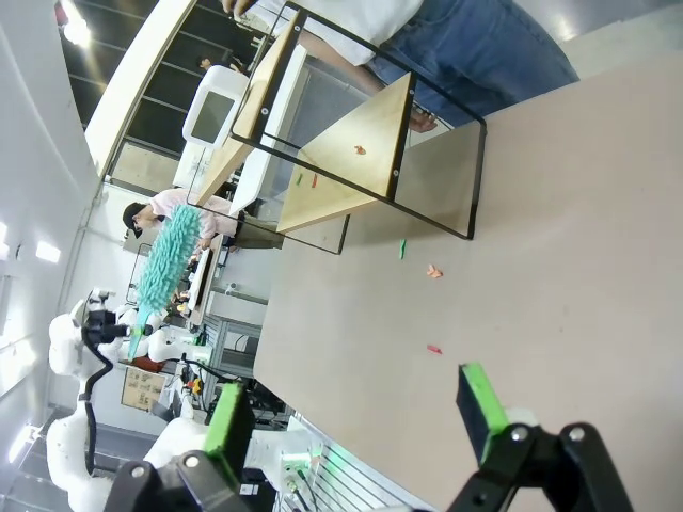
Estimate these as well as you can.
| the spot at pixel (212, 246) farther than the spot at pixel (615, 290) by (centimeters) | 207.7 |
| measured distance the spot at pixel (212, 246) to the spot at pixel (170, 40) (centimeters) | 410.5 |
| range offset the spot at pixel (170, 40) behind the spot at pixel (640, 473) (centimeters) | 427.2 |
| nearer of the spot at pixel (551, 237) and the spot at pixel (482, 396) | spot at pixel (482, 396) |
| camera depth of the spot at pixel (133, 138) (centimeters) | 456.6 |
